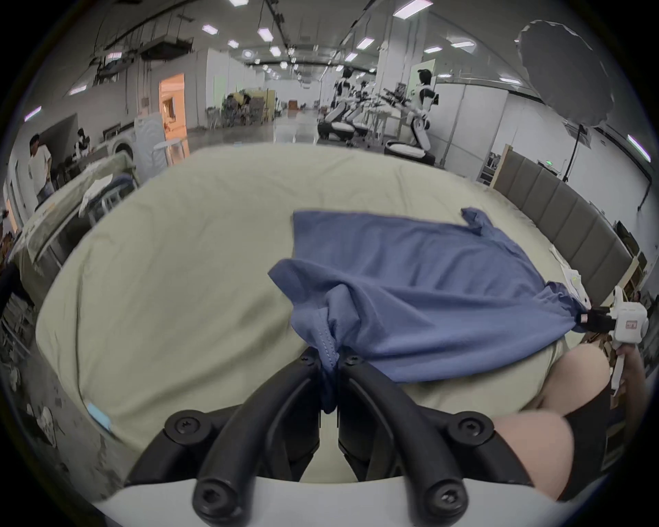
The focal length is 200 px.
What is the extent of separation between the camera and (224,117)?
461.5 cm

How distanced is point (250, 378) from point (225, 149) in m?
1.005

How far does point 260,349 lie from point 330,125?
4034mm

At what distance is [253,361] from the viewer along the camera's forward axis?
0.554 ft

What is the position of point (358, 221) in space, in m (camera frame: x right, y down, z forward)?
(0.053, -0.079, 0.350)

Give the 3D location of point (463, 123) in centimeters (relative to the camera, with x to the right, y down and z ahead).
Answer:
(226.6, -239.3, 219.4)

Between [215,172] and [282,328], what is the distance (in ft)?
1.944

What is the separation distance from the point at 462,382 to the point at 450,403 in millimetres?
33

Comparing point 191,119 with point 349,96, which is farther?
point 191,119

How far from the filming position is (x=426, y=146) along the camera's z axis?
2.241 m

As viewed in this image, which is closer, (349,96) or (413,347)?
(413,347)

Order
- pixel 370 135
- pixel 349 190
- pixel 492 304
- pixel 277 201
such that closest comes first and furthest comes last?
pixel 492 304 < pixel 277 201 < pixel 349 190 < pixel 370 135

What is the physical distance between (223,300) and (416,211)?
454 mm

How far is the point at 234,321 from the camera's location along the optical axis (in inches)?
7.72

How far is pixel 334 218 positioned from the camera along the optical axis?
354mm

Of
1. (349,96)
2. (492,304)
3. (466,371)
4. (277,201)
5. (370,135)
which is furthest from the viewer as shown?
(370,135)

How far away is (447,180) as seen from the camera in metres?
0.800

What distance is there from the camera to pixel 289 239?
307 mm

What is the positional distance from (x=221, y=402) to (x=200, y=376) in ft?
0.112

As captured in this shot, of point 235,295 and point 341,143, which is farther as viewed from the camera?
point 341,143

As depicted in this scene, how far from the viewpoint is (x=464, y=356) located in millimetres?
153

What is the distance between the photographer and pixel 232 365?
6.35 inches

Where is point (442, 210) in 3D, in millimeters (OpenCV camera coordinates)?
(327, -156, 491)
